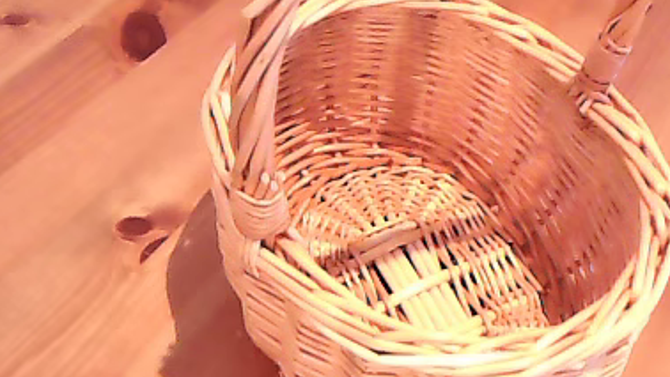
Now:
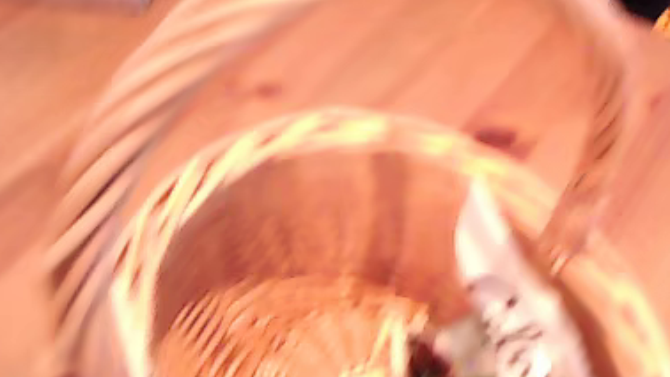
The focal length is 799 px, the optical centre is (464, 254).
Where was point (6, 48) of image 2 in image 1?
out of view
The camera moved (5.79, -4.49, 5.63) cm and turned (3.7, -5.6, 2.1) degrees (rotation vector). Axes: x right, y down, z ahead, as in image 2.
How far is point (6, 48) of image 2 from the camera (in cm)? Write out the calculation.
Same point in image 1: out of view, so can't triangulate
Depth ≈ 50.6 cm
